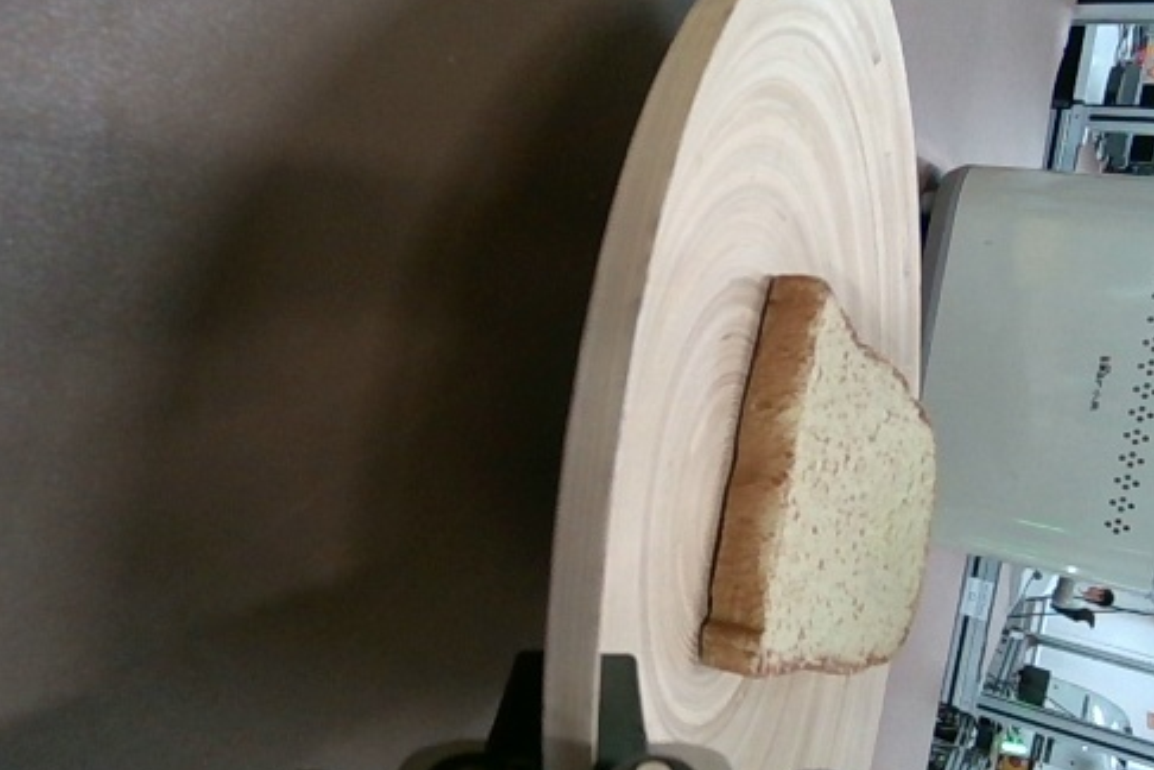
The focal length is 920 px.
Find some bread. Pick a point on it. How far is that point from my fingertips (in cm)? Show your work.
Where the fingertips would meet: at (576, 743), depth ≈ 16.4 cm
Bread: at (829, 486), depth ≈ 27.7 cm
Ahead = object depth - fingertip depth = 27.7 - 16.4 = 11.3 cm
Right of the fingertips ≈ 6.9 cm
Down from the fingertips ≈ -3.5 cm
Total distance = √(ahead² + right² + down²) = √(11.3² + 6.9² + (-3.5)²) = 13.7 cm
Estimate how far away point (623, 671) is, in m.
0.155
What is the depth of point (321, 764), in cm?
17.9
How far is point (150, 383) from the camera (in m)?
0.133
